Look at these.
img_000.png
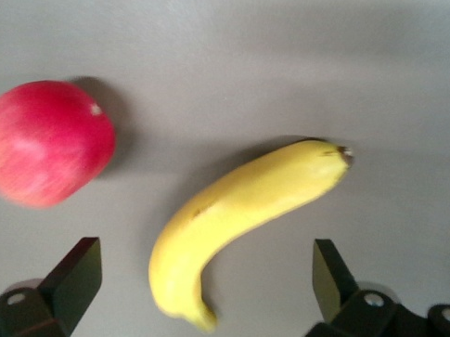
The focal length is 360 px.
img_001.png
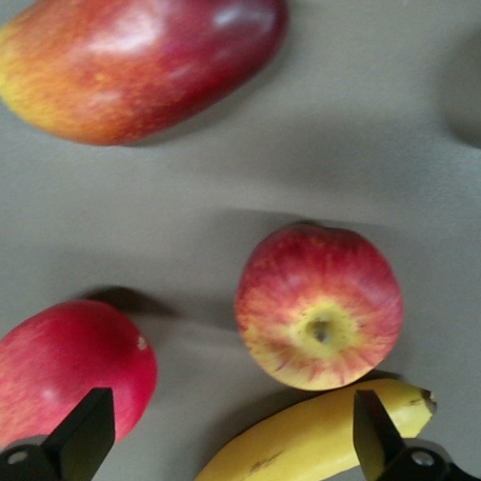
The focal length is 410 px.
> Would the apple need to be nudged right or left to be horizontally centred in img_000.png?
right
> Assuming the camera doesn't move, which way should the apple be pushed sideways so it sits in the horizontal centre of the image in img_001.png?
left
